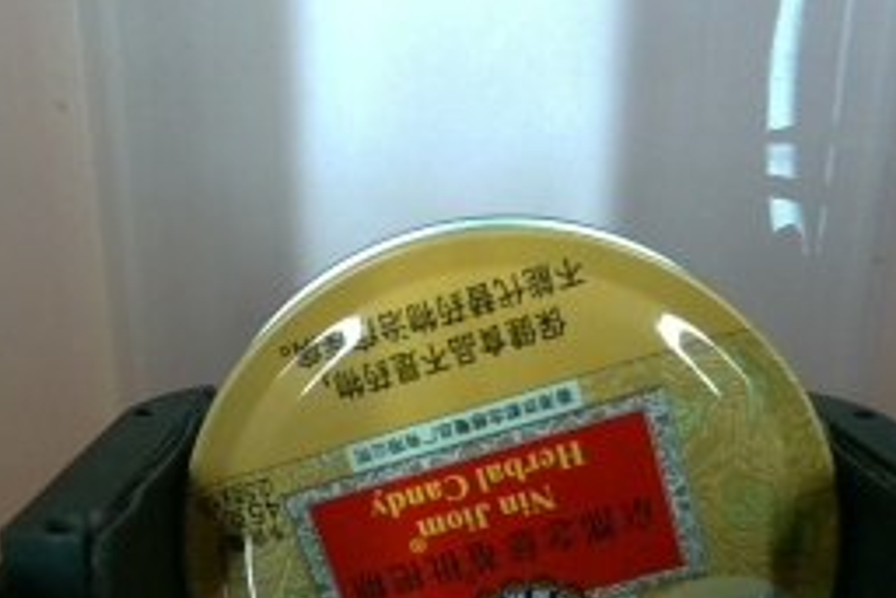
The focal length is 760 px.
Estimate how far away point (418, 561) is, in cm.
6.9
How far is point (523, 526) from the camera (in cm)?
6.8
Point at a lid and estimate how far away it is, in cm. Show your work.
Location: (512, 494)
Endpoints: (190, 508), (834, 508)
Apparent size = 834 - 190 = 644 px
Physical size ≈ 5.9 cm
Distance = focal length * physical size / apparent size = 760 * 5.9 / 644 = 7.0 cm
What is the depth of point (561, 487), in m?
0.067
